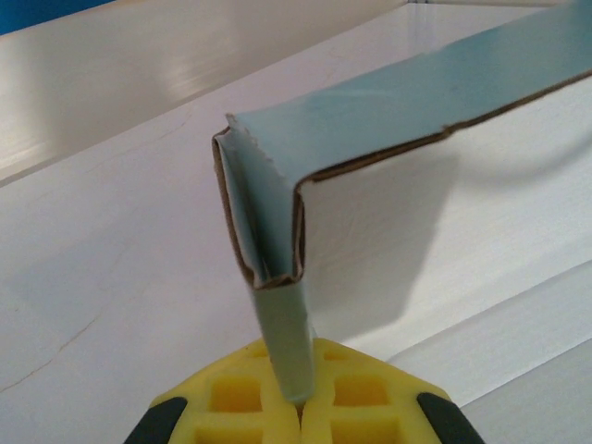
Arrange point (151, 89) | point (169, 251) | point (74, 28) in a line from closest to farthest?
point (169, 251), point (74, 28), point (151, 89)

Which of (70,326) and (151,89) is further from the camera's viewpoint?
(151,89)

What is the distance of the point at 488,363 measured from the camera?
0.159 m

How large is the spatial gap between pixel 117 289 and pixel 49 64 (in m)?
0.320

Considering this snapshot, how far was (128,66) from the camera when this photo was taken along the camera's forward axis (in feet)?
1.480

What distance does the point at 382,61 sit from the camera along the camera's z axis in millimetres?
454

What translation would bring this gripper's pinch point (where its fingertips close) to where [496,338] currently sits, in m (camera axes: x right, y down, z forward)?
(0.091, 0.019, 0.073)

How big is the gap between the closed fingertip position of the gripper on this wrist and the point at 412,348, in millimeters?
96

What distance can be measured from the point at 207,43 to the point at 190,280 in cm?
38.9

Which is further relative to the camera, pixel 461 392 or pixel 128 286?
pixel 128 286

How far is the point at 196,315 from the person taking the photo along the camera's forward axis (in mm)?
212

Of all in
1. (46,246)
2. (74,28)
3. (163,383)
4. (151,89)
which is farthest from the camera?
(151,89)

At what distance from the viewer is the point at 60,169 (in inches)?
15.83

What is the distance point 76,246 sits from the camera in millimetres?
288

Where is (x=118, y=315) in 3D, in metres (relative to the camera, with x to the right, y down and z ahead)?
(-0.110, 0.058, 0.224)

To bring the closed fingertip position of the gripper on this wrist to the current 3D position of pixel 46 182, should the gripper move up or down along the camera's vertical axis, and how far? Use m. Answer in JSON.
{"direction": "up", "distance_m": 0.076}

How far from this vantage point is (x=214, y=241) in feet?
0.846

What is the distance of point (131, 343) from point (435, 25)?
55.9 cm

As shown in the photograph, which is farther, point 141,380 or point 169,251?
point 169,251

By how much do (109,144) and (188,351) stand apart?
0.327 metres

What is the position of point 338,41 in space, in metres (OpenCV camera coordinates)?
(0.063, -0.274, 0.550)

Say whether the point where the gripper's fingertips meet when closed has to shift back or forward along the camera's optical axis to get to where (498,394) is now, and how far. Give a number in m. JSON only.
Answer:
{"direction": "forward", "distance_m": 0.055}

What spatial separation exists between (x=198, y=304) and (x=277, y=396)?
16.4cm

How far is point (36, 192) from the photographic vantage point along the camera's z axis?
373 millimetres

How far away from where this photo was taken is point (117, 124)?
47.3cm

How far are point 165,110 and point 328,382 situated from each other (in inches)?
19.88

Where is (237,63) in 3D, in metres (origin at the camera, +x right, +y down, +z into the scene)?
(-0.087, -0.232, 0.532)
